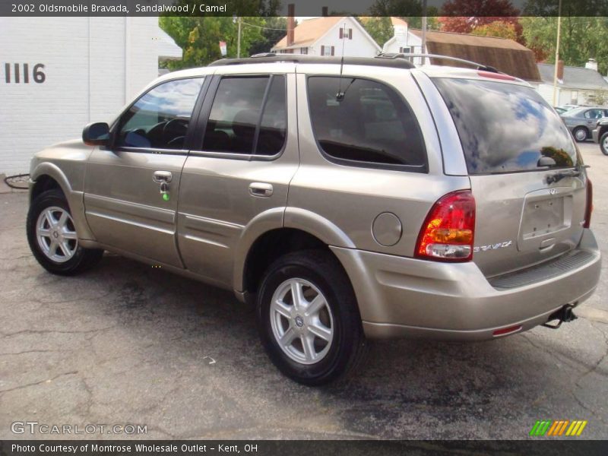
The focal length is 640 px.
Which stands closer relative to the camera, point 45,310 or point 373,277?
point 373,277

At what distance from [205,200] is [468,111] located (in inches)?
68.9

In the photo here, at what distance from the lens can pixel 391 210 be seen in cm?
320

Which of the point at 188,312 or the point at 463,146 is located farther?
the point at 188,312

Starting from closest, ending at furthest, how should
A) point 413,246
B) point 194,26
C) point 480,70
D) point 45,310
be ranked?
point 413,246 → point 480,70 → point 45,310 → point 194,26

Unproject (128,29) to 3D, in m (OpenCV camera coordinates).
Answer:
(-3.24, -3.66, 11.70)

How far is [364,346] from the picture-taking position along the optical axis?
11.5 ft

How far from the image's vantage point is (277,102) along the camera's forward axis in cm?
391

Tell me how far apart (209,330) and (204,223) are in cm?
88

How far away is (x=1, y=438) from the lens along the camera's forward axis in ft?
10.3

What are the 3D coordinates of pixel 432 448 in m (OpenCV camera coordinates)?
(0.64, 1.09, 3.16)

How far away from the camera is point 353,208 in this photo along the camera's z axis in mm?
3332

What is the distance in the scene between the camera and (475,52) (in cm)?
6000

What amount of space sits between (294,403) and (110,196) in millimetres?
2301

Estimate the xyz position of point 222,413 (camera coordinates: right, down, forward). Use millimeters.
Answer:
(-440, 1001, 3422)

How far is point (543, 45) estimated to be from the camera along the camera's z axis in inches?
2785

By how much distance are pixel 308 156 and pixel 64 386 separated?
1.93 metres

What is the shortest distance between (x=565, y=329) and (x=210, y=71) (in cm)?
323

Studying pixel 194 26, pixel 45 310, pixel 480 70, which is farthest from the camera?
pixel 194 26

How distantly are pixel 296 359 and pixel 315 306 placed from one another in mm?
371

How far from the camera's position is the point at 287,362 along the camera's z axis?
148 inches

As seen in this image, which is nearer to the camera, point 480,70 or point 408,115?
point 408,115

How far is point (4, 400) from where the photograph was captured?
11.5 feet
